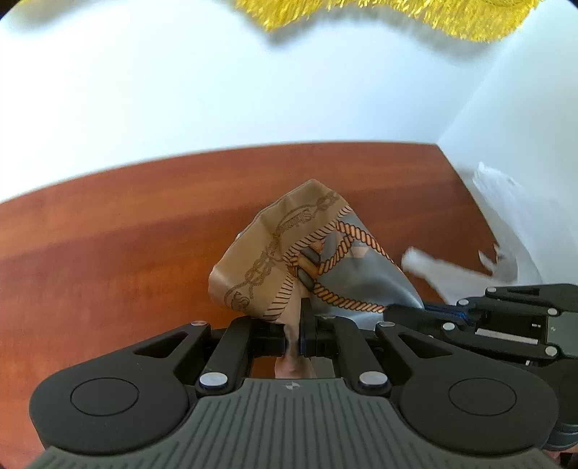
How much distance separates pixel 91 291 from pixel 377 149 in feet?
1.651

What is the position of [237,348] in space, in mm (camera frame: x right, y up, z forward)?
(-17, -34, 76)

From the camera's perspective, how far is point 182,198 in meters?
0.333

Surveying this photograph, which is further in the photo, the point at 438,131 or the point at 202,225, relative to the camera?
the point at 438,131

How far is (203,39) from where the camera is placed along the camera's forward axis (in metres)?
0.225

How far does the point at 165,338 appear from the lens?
0.257 ft

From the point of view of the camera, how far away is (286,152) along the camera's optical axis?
406mm

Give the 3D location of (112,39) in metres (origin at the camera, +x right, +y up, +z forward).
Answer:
(-0.192, 0.209, 0.177)

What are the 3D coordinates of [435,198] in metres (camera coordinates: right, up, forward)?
(0.262, 0.074, 0.449)

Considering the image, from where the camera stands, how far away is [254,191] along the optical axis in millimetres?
362

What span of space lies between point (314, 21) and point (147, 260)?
344 millimetres

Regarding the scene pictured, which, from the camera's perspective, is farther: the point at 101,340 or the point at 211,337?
the point at 101,340

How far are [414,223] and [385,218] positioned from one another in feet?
0.178

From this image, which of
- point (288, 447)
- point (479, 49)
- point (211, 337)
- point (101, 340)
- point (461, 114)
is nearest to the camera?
point (288, 447)

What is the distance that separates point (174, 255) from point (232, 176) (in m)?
0.140

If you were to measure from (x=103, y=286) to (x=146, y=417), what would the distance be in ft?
0.924

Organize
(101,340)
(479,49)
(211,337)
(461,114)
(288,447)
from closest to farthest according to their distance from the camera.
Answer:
(288,447) → (211,337) → (101,340) → (479,49) → (461,114)

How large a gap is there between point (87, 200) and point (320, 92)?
36.1cm

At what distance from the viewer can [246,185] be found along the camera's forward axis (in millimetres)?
364

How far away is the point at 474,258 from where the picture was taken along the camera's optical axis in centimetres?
40.0

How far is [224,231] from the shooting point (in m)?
0.323

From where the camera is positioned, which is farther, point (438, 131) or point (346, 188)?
point (438, 131)

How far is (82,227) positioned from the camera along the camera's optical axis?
27.7 cm
